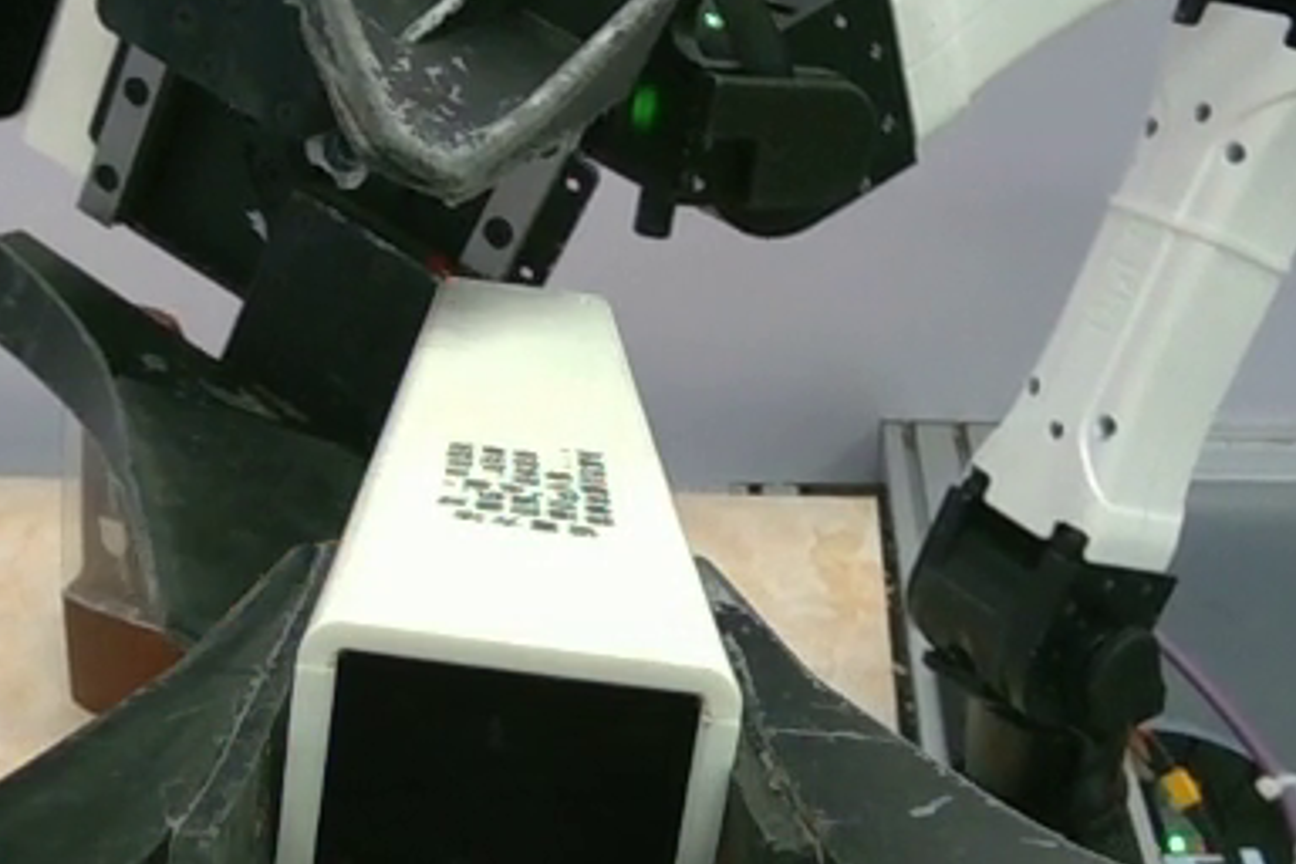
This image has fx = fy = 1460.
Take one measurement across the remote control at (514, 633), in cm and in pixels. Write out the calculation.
Physical size ≈ 2.7 cm
Endpoints: (312, 607), (727, 662)
Size in the image = √((727 - 312)² + (662 - 607)²) = 419 px
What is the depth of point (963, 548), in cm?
55.0
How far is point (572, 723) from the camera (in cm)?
9.5
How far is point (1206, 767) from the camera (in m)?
0.63
